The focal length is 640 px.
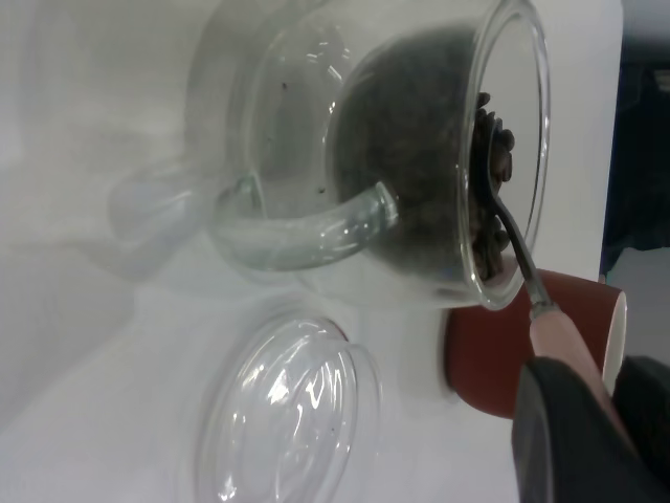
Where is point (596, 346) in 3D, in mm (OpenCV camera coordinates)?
(132, 45, 336)

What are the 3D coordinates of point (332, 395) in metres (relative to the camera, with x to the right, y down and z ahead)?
(-0.004, 0.060, 0.280)

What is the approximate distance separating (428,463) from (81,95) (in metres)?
0.308

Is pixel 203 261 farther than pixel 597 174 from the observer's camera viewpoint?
No

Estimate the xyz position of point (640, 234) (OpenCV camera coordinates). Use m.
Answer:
(0.557, -0.046, 1.211)

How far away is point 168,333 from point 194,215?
0.122 feet

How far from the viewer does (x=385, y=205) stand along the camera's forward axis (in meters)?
0.163

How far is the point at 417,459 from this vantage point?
0.376m

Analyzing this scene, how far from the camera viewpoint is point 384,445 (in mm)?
337

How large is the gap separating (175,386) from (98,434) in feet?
0.094

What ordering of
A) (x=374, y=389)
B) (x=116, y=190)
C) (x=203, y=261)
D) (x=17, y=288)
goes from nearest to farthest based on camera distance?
(x=17, y=288), (x=116, y=190), (x=203, y=261), (x=374, y=389)

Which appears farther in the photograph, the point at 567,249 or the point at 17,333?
the point at 567,249

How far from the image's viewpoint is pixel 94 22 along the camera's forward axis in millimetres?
162

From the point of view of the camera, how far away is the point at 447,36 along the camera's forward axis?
0.168 m

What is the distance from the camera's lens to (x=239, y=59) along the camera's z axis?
0.681 ft

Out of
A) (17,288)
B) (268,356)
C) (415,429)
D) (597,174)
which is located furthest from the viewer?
(597,174)

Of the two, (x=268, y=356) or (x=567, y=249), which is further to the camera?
(x=567, y=249)

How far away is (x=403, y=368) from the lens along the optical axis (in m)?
0.344

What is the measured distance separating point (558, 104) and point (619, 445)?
523 mm

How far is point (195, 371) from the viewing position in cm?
20.7

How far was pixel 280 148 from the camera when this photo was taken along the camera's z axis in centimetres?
22.1

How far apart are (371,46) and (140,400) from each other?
17.0 cm

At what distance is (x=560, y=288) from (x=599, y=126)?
450 millimetres
